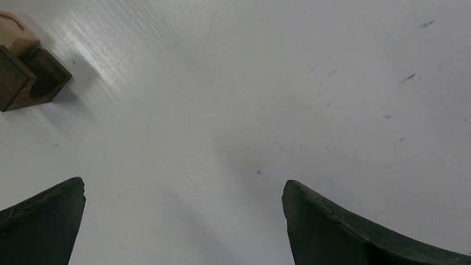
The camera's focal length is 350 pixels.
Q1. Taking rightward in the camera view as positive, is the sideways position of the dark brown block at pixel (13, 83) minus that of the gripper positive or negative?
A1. negative

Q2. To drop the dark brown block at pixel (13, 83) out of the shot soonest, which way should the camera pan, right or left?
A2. right

